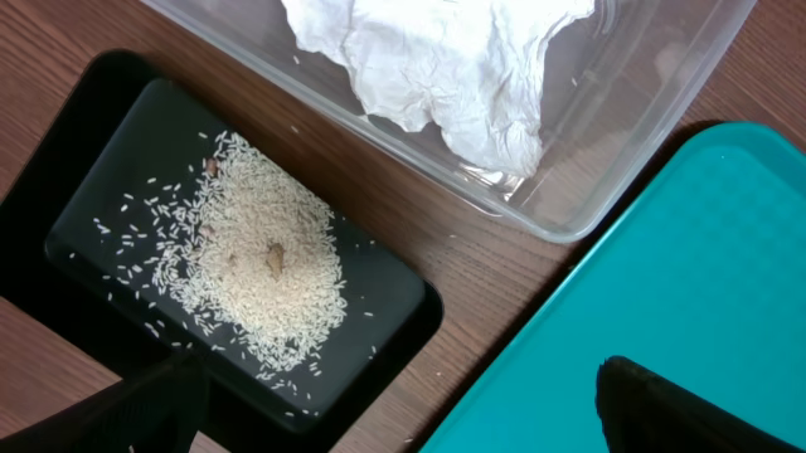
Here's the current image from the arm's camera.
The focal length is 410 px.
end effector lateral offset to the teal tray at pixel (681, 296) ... 21.1 centimeters to the right
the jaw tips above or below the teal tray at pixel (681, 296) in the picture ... below
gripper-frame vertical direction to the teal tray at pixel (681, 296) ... down
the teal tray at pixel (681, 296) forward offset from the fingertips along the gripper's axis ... 18.4 centimeters
